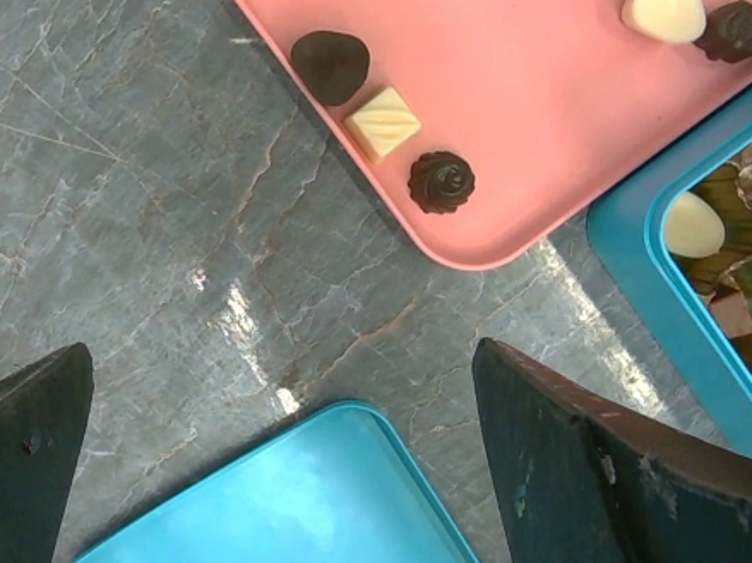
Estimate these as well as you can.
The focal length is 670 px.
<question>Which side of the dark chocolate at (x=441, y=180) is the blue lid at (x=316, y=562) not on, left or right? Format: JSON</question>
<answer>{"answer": "right"}</answer>
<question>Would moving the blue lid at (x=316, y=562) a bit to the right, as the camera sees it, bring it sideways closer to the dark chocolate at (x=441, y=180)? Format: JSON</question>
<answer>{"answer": "yes"}</answer>
